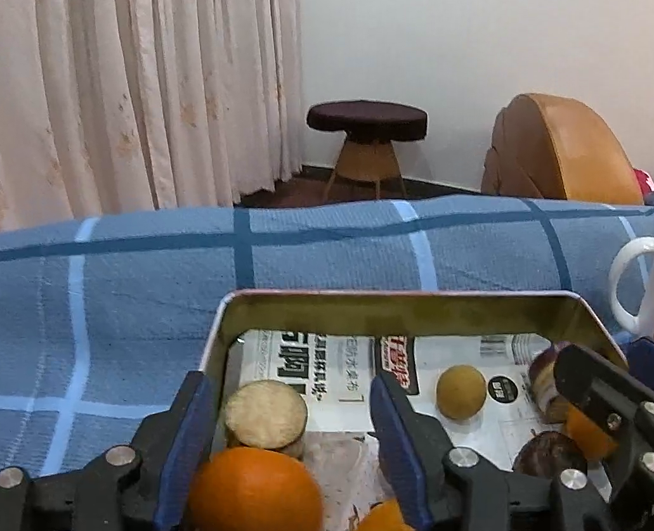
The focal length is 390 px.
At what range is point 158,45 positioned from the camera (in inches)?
45.38

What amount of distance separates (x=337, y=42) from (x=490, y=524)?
250.6 centimetres

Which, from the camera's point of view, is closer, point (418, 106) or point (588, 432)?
point (588, 432)

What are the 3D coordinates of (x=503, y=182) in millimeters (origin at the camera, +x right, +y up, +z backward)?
(790, 372, -1590)

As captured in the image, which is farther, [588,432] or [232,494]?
[588,432]

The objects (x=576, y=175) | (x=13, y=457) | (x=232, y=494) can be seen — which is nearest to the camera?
(x=232, y=494)

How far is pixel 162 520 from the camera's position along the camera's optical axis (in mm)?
56

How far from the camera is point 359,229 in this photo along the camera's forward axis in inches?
9.24

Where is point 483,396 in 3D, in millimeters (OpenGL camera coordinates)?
(77, -63, -172)

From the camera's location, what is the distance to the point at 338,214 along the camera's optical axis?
0.244 metres

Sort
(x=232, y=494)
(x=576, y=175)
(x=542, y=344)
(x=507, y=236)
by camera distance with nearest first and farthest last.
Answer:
(x=232, y=494), (x=542, y=344), (x=507, y=236), (x=576, y=175)

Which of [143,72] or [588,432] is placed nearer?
[588,432]

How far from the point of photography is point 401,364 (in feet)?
0.668

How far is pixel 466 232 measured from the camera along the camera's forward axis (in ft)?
0.776

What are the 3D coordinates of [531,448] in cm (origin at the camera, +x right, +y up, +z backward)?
(8.8, -7.4, -13.4)

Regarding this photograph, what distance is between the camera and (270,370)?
19.5 centimetres

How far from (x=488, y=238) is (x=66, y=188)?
1.197 meters

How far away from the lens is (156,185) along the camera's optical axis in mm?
1328

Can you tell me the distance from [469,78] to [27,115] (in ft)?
7.127

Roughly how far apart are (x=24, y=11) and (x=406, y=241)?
1147 mm

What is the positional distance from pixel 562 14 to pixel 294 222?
7.816 feet

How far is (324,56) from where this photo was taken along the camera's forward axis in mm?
2189

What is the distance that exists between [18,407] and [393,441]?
208 millimetres
